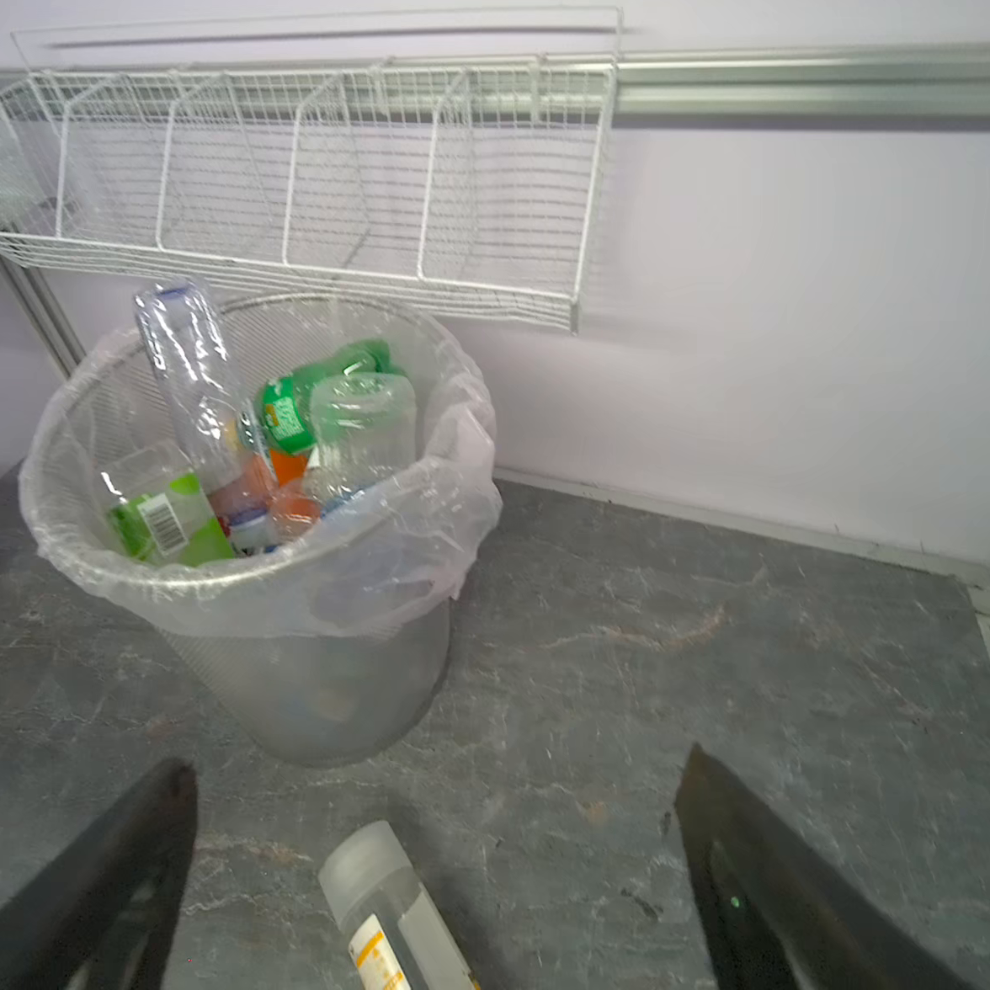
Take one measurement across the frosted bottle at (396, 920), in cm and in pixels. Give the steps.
Real size ≈ 5.8 cm
Edge pixels: (347, 947), (432, 901)
Size in the image = √((432 - 347)² + (947 - 901)²) = 97 px
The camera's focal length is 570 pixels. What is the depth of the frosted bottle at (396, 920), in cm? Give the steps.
Depth = focal length · real size / size in the image = 570 · 5.8 / 97 = 34.1 cm
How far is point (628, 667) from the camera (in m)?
0.51
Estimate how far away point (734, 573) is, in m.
0.57
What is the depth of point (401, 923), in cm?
35.6
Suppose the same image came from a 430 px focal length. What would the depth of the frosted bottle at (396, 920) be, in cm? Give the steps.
Depth = focal length · real size / size in the image = 430 · 5.8 / 97 = 25.7 cm
